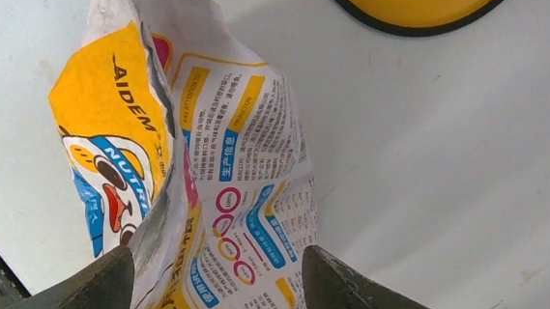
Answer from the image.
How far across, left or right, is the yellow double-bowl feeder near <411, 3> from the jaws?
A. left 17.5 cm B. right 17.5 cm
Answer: B
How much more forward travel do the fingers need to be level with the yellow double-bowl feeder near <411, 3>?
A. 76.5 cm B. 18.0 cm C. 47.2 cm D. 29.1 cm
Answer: D
